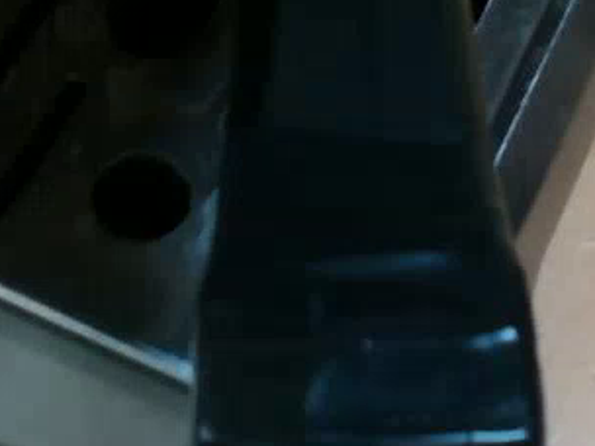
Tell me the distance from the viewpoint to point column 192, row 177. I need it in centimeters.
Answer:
23.0 centimeters
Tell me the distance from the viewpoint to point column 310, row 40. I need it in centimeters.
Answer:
10.5 centimeters
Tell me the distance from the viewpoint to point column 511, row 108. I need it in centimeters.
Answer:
24.0 centimeters
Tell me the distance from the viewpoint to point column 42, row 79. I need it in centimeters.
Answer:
23.9 centimeters
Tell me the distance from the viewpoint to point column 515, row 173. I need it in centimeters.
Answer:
23.5 centimeters
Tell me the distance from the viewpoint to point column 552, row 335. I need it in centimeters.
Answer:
27.8 centimeters
